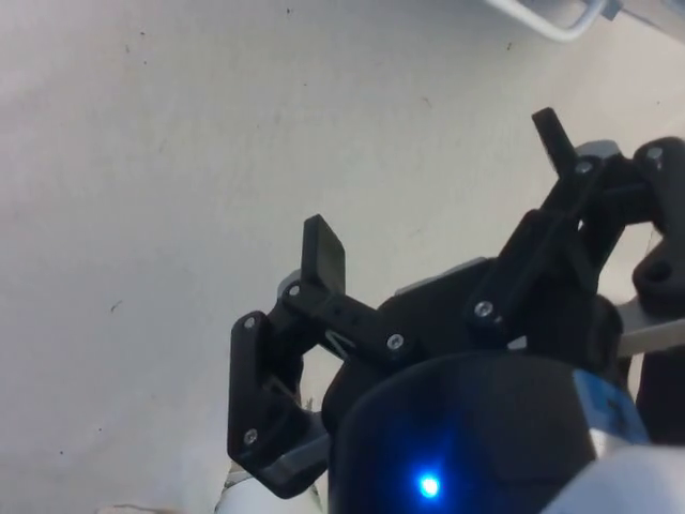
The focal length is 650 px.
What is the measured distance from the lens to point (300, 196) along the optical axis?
605 mm

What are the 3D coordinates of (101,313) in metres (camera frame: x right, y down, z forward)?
(-0.242, 0.044, 0.650)

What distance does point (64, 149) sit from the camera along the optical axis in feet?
1.819

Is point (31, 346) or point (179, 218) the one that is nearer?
point (179, 218)

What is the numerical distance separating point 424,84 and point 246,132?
15.9cm

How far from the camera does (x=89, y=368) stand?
68.5 centimetres

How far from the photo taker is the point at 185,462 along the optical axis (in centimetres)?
77.5

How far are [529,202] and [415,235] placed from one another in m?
0.114

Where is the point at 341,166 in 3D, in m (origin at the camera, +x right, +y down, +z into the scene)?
(-0.003, -0.093, 0.594)

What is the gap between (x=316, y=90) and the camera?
0.553 m

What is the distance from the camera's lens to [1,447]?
0.732 meters

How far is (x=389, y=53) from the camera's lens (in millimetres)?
543

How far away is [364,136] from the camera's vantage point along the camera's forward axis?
1.906 ft

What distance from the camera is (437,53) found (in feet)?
1.797

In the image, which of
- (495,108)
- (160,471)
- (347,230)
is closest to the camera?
(495,108)

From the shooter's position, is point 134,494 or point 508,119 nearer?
point 508,119

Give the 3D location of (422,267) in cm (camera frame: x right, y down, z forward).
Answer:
(7.9, -0.1, 66.5)

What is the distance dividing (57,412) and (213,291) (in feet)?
0.763

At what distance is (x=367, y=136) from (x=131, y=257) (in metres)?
0.250

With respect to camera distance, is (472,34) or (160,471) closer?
(472,34)

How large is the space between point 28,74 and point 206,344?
1.002ft

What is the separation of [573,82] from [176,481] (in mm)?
620

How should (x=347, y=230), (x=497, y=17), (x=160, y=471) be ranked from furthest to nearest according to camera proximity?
(x=160, y=471) → (x=347, y=230) → (x=497, y=17)
